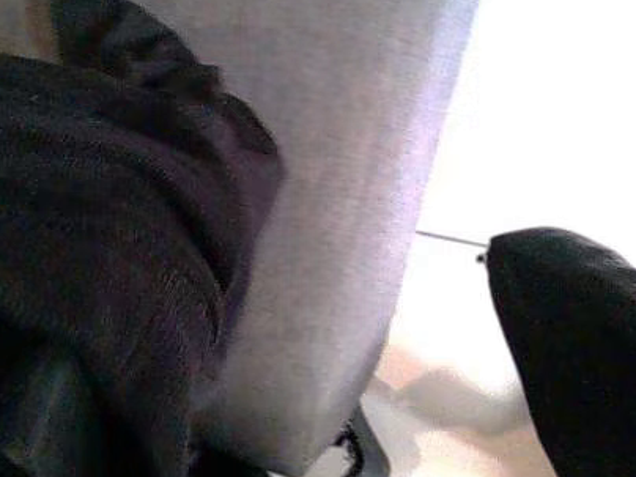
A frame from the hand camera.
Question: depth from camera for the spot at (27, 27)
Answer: I'd estimate 12.6 inches.

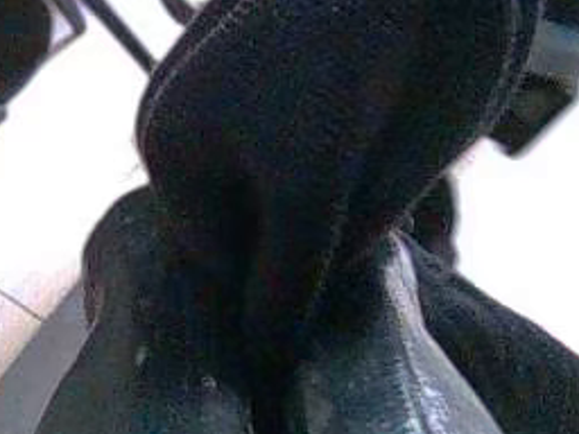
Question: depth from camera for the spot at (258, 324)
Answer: I'd estimate 2.7 inches.

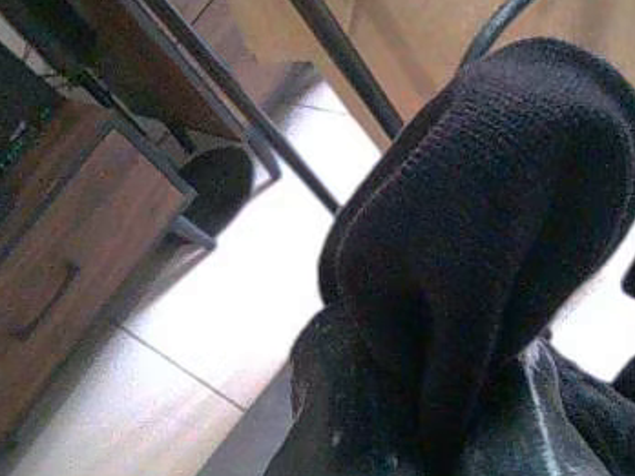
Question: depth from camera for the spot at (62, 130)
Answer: I'd estimate 42.9 inches.

